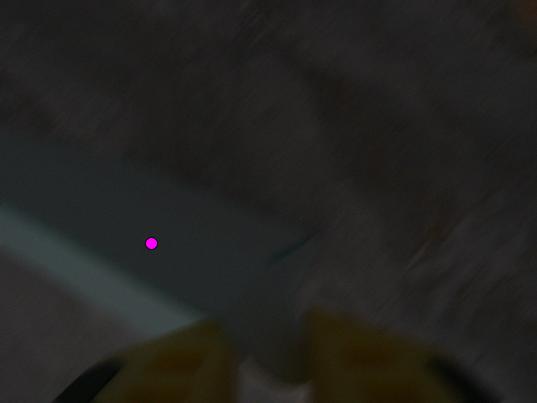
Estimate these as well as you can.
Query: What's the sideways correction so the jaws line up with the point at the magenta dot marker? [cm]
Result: 3.9 to the left
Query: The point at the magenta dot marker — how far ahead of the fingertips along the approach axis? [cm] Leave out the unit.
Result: 1.9
